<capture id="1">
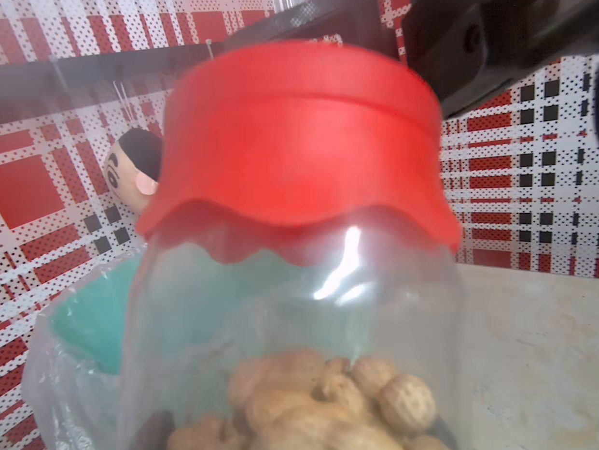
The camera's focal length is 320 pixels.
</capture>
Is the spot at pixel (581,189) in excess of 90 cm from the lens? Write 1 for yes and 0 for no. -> 0
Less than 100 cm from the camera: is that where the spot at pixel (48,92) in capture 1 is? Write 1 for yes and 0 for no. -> 1
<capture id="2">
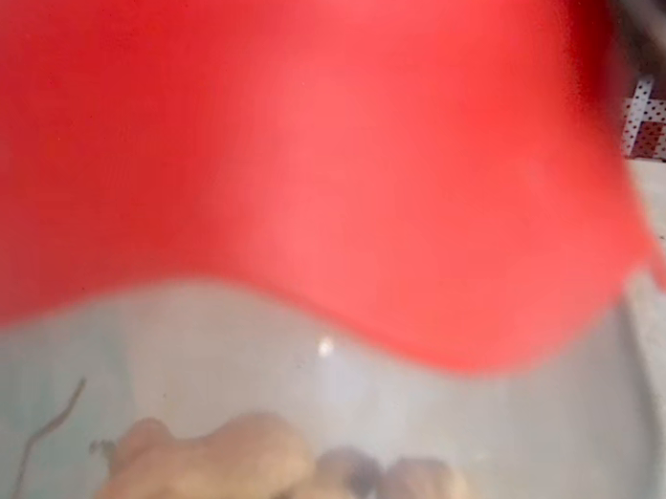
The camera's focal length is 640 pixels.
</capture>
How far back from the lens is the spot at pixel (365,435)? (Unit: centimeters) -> Approximately 5.6 cm.
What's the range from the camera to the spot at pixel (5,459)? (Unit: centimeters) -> Approximately 4.9 cm.
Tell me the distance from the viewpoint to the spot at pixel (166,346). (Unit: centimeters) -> Approximately 5.3 cm.
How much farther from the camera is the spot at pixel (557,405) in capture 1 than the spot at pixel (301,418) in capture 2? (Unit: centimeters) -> 29.8 cm.
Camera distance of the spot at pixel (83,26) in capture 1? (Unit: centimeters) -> Approximately 45.1 cm.
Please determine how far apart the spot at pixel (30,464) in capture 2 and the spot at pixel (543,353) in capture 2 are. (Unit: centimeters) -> Approximately 5.0 cm.
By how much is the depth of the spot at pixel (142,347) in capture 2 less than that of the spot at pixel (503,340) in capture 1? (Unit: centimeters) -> 39.5 cm.
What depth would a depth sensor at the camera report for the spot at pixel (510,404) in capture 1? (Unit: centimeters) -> Approximately 36.6 cm.
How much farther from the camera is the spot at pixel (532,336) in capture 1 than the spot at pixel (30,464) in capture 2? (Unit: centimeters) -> 39.1 cm.
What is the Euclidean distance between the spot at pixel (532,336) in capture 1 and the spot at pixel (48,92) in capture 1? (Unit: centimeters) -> Approximately 68.3 cm.
